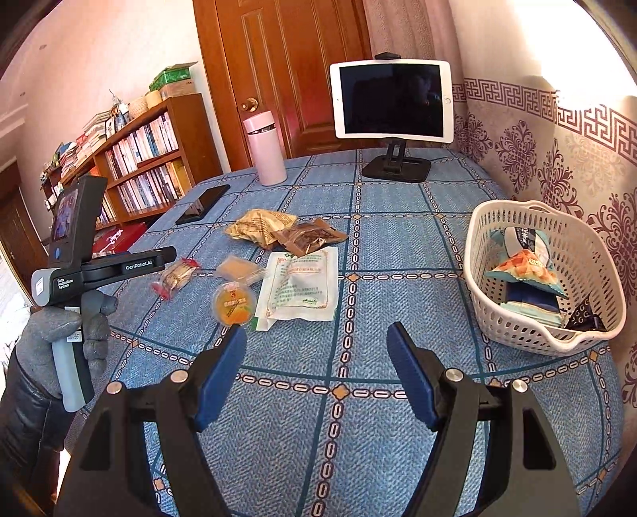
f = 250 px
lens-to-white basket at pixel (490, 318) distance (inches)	5
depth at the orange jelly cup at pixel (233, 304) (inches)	9
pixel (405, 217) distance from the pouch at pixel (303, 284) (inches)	7
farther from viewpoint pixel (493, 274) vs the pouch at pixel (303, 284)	pouch at pixel (303, 284)
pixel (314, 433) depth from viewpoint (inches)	6
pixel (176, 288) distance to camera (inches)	11
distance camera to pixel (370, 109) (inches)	16
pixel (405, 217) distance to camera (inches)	13
